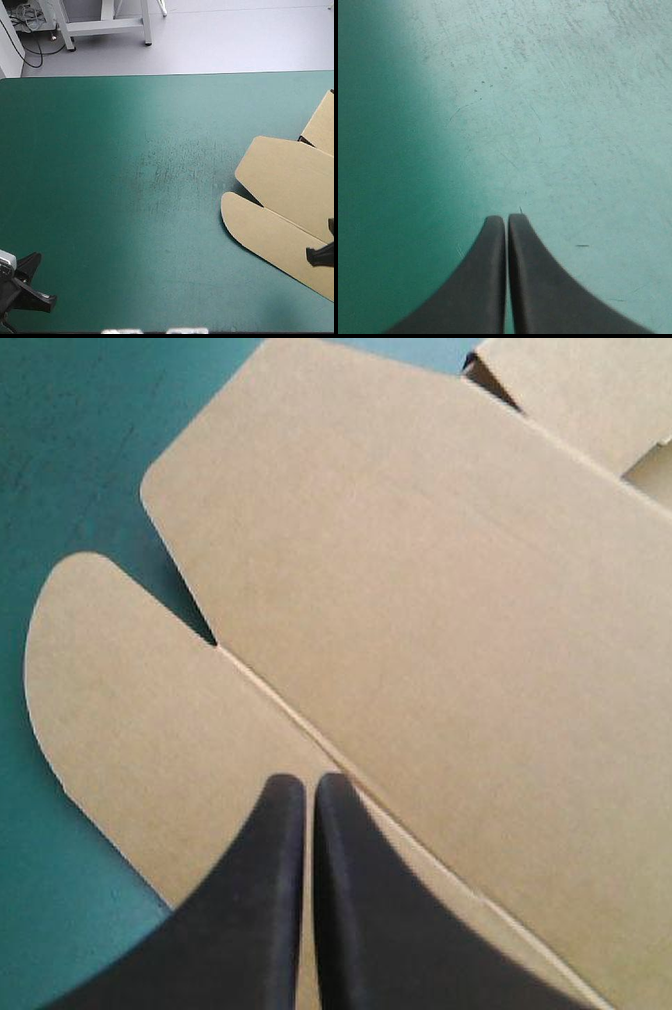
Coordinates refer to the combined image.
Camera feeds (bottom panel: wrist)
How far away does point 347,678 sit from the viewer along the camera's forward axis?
1.050 feet

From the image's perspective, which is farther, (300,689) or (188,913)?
(300,689)

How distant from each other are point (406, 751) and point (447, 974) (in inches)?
9.59

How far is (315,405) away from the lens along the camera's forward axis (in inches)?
13.44

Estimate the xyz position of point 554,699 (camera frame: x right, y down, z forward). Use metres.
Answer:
(0.092, 0.010, 0.300)

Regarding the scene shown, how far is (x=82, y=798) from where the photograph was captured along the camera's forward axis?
1.071 ft

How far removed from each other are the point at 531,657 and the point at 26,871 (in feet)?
0.81

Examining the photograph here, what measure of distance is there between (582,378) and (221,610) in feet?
0.70

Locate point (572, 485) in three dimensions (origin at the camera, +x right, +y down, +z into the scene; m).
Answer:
(0.105, -0.084, 0.313)

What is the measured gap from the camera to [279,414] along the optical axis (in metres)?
0.34

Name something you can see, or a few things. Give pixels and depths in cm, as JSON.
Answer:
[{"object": "box", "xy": [454, 604], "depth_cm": 31.4}]

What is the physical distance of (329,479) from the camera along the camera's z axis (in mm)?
335

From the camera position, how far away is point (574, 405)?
1.117 ft

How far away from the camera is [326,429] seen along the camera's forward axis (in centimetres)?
33.9

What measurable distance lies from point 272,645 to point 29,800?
13.7 cm

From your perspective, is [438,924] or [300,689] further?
[300,689]

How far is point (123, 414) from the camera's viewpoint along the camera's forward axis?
0.43 metres
